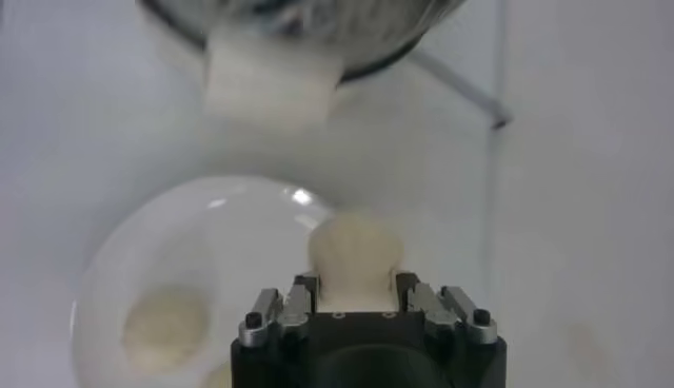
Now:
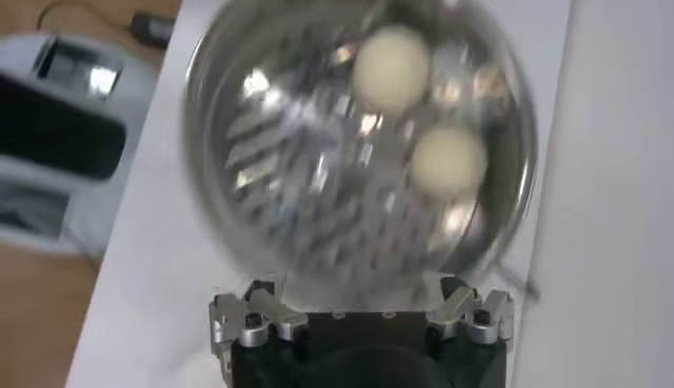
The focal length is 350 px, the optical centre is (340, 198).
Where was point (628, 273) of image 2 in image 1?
[580, 102]
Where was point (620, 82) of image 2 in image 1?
out of view
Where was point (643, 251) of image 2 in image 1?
[592, 80]
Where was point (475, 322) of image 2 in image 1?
on the gripper
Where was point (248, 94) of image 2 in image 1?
out of view
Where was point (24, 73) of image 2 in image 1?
out of view
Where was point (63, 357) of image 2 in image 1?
out of view
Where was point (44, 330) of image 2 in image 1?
out of view
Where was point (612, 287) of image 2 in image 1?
[567, 116]
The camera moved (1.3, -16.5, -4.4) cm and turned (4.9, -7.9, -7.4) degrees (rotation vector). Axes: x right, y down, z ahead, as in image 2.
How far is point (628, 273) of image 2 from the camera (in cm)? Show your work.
In image 1: (580, 102)
Lens distortion: small
Without the rotation = (580, 102) rotated by (-4.9, 7.9, 7.4) degrees = (664, 162)
Shift in y = 162 - 273 = -111 px
Pixels from centre = 162 - 198 = -36 px
Depth = (focal length · move down - pixels from centre · move ahead) / shift = (350 · (-16.5) - (-36) · (-4.4)) / (-111) = (-5775 - 158.4) / (-111) = -5933.4 / (-111) = 53.5 cm
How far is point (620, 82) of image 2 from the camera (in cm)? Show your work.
In image 1: out of view, so can't triangulate
Depth by eye ≈ 53.1 cm
